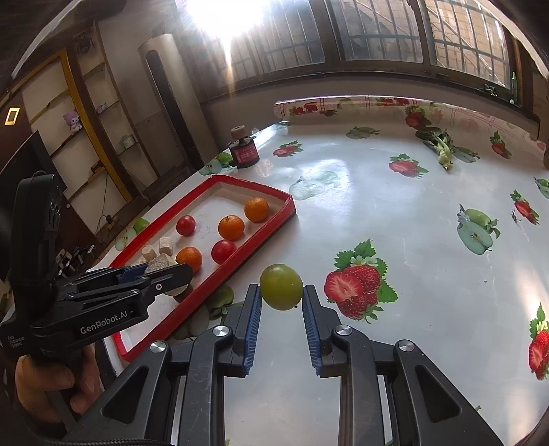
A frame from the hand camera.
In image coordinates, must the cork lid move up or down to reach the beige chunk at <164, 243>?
down
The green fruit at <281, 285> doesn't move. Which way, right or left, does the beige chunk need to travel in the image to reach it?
right
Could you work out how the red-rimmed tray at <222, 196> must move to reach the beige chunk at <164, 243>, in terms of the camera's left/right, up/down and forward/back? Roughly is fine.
3 in left / 3 in down / 4 in back
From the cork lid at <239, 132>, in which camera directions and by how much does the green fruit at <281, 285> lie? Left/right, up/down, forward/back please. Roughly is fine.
3 in right / 10 in down / 11 in back
